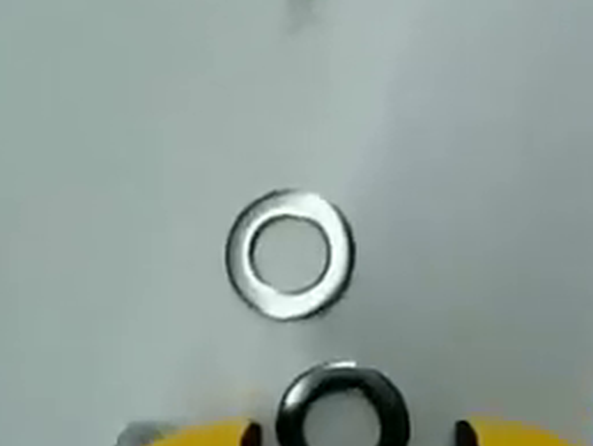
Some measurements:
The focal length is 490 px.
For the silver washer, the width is 3.8cm.
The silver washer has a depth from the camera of 13.8cm.
